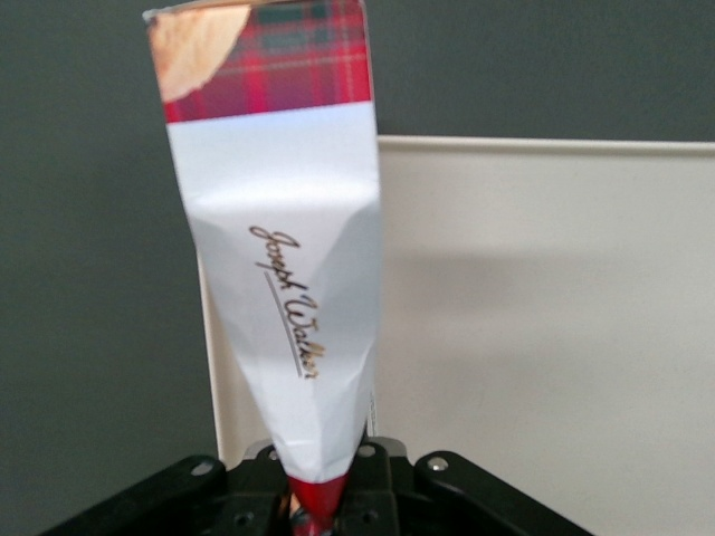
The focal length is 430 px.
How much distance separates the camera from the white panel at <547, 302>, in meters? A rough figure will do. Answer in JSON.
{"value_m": 0.23}
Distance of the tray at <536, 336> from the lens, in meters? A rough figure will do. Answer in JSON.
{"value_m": 0.23}
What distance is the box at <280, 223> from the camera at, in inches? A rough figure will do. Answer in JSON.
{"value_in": 3}
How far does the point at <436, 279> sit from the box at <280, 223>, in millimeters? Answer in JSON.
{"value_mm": 147}
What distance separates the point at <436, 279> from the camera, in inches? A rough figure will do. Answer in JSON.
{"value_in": 9}
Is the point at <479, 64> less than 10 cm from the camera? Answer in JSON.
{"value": false}
